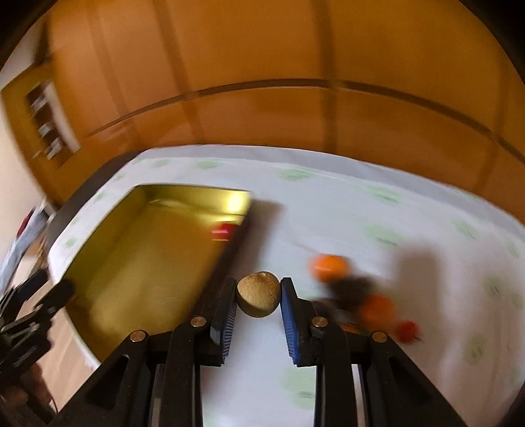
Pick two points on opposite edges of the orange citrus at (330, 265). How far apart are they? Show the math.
Physical size ≈ 3.2 cm
Endpoints: (330, 254), (330, 283)
Size in pixels = 283 - 254 = 29 px
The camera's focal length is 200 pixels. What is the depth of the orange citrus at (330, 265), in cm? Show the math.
Depth = focal length · physical size / size in pixels = 200 · 3.2 / 29 = 22.1 cm
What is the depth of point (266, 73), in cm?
32.8
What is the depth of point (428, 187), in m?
0.289
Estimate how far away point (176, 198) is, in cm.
34.5
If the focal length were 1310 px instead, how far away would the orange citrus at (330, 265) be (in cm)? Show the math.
Depth = focal length · physical size / size in pixels = 1310 · 3.2 / 29 = 144.6 cm
